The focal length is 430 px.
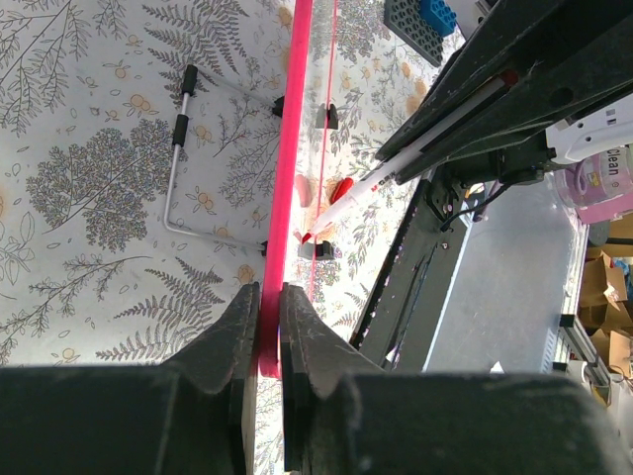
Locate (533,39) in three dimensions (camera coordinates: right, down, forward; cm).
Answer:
(8.9, -8.1, 18.2)

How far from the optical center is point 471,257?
684 mm

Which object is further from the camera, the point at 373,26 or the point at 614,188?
the point at 614,188

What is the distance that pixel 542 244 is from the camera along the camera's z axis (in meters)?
0.890

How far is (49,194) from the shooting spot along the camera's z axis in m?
0.285

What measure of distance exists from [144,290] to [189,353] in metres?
0.268

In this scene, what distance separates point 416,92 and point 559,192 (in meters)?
0.539

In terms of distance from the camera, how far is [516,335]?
0.770 meters

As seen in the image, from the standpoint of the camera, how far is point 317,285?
17.98 inches

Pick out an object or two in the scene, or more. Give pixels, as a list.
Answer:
- wire stand (175, 169)

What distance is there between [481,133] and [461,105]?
1.9 centimetres

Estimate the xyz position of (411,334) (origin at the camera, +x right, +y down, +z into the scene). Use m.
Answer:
(0.121, 0.126, 0.559)

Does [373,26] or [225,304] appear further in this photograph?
[373,26]

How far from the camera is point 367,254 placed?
1.696ft

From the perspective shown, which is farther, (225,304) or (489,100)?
(225,304)

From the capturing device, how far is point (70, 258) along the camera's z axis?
29.0 cm

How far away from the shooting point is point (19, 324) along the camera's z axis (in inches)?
10.42

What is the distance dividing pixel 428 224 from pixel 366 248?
13.9cm
